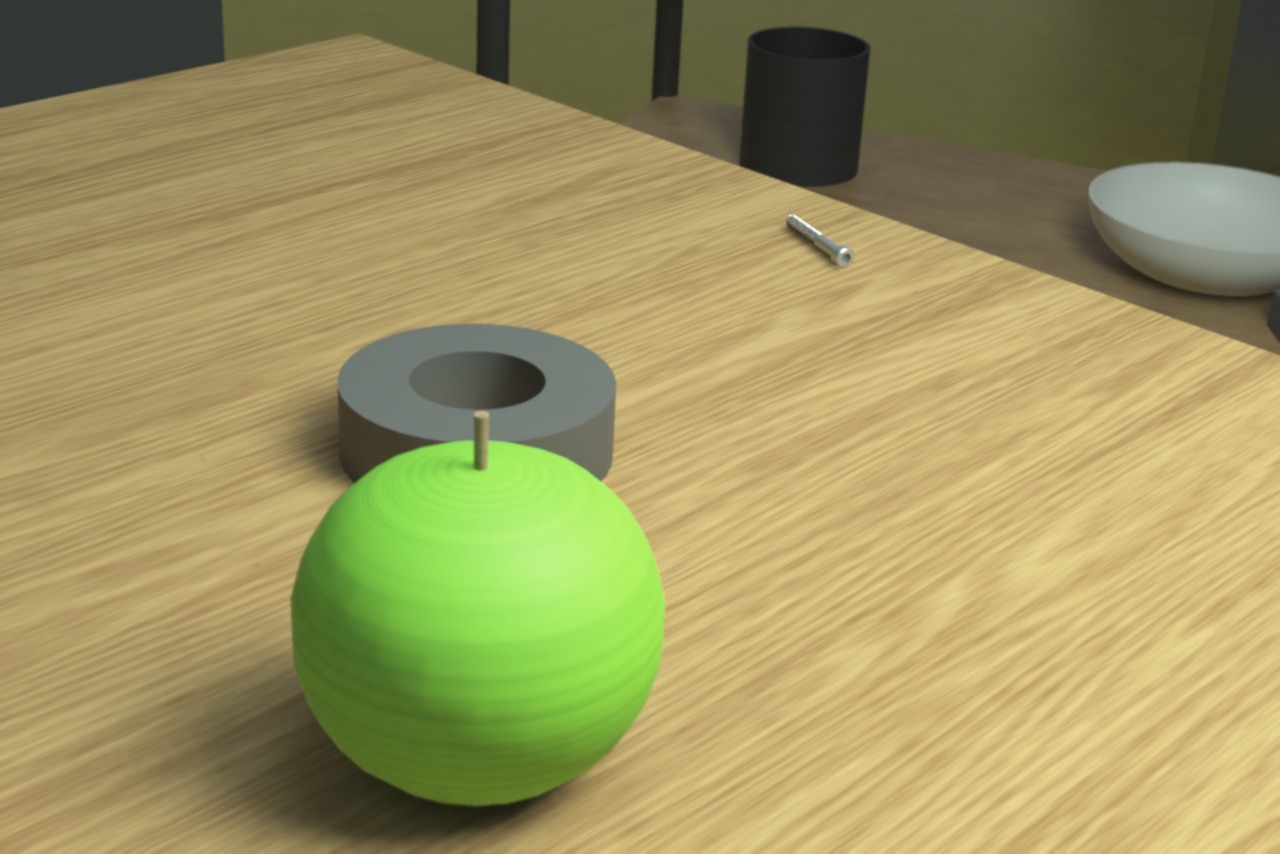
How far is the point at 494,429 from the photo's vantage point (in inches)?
17.43

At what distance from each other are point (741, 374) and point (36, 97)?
425mm

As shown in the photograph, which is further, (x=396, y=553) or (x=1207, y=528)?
(x=1207, y=528)

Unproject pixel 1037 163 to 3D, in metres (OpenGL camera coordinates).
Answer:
(0.296, 0.196, -1.478)

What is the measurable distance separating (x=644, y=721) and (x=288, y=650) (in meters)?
0.073

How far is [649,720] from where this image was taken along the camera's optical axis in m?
0.379

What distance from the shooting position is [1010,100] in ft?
12.058

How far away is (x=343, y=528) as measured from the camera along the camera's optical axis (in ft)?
1.095

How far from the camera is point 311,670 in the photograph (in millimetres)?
333

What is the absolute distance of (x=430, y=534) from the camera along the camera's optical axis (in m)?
0.325

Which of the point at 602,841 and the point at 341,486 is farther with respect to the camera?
the point at 341,486

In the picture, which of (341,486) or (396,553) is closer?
(396,553)

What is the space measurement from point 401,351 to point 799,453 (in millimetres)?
99

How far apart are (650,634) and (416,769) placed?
0.045 m

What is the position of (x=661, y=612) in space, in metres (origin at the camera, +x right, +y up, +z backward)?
(0.004, -0.032, -0.346)

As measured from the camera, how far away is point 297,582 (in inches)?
13.47

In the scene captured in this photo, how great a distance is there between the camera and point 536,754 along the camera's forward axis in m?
0.328
